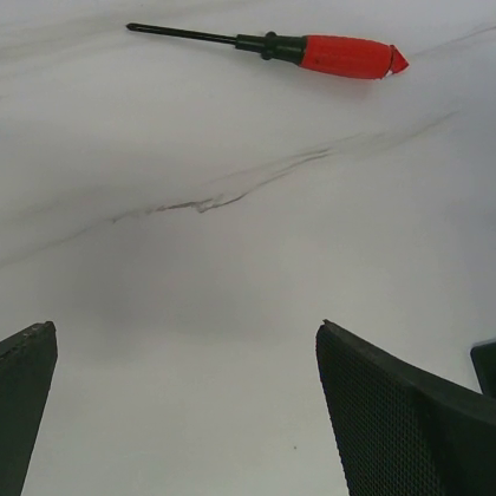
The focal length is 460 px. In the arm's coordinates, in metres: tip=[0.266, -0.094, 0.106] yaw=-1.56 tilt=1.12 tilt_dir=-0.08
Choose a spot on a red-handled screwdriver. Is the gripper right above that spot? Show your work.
Red-handled screwdriver: at (352, 58)
Where the gripper would land: (140, 350)
Error right in the image ~ 0.126 m
Error up in the image ~ 0.179 m
Image right, in the arm's axes = (cos(yaw), sin(yaw)) = (cos(-1.56), sin(-1.56)) = (0.011, -1.000)
Image up, in the arm's axes = (-sin(yaw), cos(yaw)) = (1.000, 0.011)
Move = error right * image right + error up * image up = 0.126 * (0.011, -1.000) + 0.179 * (1.000, 0.011) = (0.180, -0.124) m
Goal = tip + move = (0.266, -0.094) + (0.180, -0.124) = (0.446, -0.218) m
Distance to move = sqrt(0.180**2 + (-0.124)**2) = 0.219 m
Lined up (within 0.02 m)? 0.219 >= 0.02, so no
